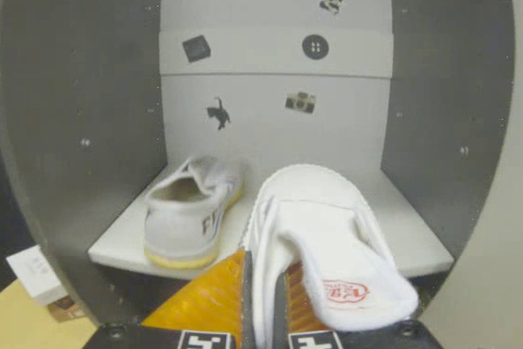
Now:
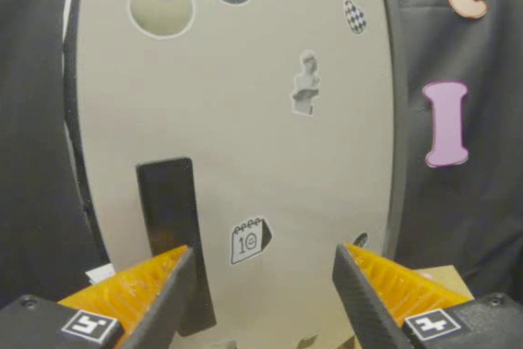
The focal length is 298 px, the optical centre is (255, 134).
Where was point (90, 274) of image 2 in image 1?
[11, 259]
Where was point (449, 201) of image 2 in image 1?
hidden
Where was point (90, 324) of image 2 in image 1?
on the gripper
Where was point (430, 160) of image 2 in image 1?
hidden
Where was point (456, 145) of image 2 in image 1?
hidden
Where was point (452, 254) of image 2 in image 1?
hidden
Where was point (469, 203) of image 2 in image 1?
hidden
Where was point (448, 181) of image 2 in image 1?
hidden
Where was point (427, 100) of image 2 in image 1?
hidden
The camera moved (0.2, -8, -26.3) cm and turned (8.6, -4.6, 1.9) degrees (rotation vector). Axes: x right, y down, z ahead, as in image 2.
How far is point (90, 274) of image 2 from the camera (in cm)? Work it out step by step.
Same point in image 1: (11, 259)
Lens distortion: too large to triangulate
Estimated depth ≈ 63.9 cm
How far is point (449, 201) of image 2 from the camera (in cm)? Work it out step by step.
Same point in image 1: hidden, so can't triangulate
Estimated depth ≈ 83.0 cm
